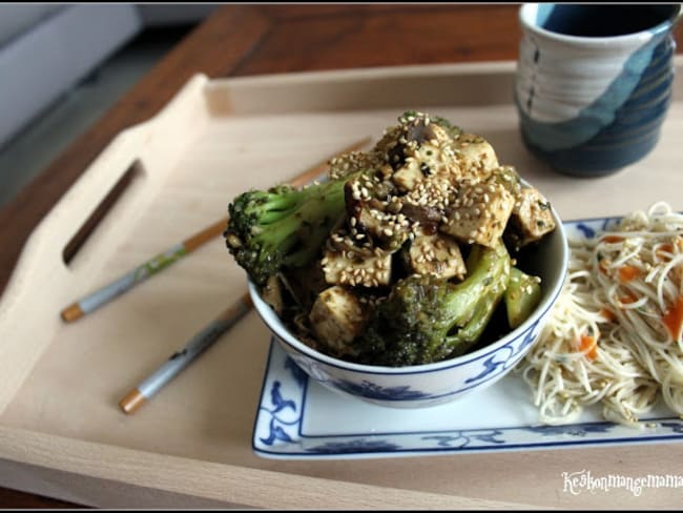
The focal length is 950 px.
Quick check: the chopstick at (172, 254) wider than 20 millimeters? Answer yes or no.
No.
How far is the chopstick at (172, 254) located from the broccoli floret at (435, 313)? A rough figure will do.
194 millimeters.
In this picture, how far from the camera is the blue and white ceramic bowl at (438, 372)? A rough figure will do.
329 millimeters.
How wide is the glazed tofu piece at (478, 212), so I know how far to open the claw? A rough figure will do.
26 millimeters.
